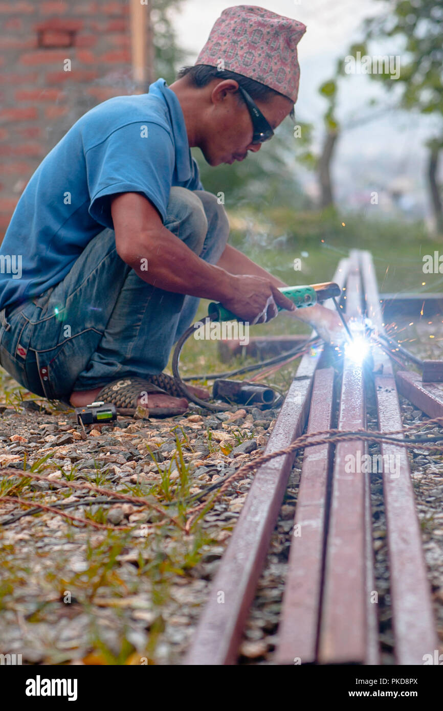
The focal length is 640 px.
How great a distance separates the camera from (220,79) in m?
2.31

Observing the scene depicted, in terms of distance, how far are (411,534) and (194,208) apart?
1466 millimetres

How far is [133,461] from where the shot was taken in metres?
1.93

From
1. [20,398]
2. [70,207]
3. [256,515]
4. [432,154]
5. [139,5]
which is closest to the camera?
[256,515]

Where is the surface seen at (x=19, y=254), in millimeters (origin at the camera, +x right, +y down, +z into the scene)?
(-759, -377, 2408)

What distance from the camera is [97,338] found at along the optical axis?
7.91ft

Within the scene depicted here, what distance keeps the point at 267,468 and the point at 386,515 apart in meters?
0.35

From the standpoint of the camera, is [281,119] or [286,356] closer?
[281,119]

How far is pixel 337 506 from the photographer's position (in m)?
1.33

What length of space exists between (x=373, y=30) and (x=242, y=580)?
1168 cm

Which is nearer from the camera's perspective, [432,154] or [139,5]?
[139,5]

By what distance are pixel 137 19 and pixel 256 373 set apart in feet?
13.1

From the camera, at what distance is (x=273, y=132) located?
2.45 meters

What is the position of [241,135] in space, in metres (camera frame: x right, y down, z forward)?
(0.07, -0.82, 2.39)

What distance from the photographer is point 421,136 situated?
46.0 ft

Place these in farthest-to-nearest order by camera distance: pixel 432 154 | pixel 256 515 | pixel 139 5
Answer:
1. pixel 432 154
2. pixel 139 5
3. pixel 256 515

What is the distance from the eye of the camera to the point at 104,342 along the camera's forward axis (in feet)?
7.98

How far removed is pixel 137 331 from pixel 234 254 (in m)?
0.75

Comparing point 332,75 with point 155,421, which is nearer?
point 155,421

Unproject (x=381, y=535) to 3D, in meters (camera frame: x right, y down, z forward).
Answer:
(0.35, 0.40, 1.41)

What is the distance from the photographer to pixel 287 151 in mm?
21875

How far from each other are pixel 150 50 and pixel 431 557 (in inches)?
265

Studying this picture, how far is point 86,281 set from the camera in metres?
2.31
